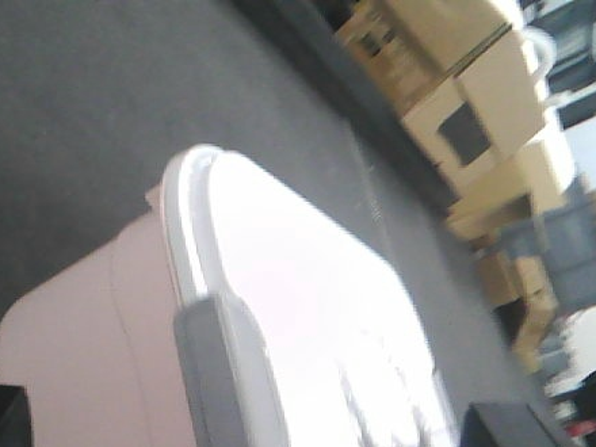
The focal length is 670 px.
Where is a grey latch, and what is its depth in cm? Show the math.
Pixel: (235, 407)
Endpoints: (189, 398), (272, 381)
Span in pixels = √((272 − 189)² + (398 − 381)²) = 85 px
Real span ≈ 3.0 cm
Distance = focal length × real span ÷ span in pixels = 670 × 3.0 ÷ 85 = 23.6 cm
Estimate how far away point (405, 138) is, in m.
1.35
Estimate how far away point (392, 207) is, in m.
1.31
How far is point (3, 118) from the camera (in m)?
0.41
